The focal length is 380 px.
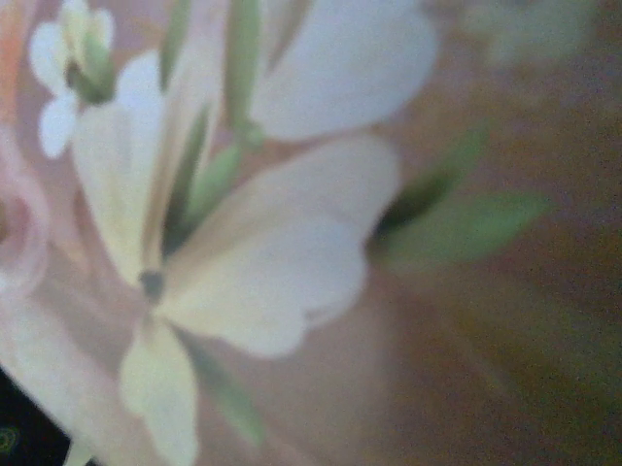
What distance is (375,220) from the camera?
82 mm

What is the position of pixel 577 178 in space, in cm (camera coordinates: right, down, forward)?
(4.7, -0.9, 6.8)

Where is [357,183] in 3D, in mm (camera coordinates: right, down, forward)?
(9, -10, 85)

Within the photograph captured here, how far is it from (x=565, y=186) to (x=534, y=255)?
0.54 inches

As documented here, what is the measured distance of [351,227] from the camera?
84 mm

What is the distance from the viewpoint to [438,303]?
0.074m

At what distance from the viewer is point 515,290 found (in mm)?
69

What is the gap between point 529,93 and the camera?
72 mm

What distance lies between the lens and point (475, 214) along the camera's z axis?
0.073m

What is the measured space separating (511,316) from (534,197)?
0.073 ft

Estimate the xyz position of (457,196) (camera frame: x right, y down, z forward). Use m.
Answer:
(0.028, -0.007, 0.075)

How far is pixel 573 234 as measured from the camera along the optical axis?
0.219ft

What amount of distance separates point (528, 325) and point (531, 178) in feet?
0.089

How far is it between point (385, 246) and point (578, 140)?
40 millimetres

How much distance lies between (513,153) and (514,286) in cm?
2.5

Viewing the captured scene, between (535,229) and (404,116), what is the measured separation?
1.37 inches

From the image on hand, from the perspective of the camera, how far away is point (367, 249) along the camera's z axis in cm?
8.2

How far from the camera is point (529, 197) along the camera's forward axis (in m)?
0.070
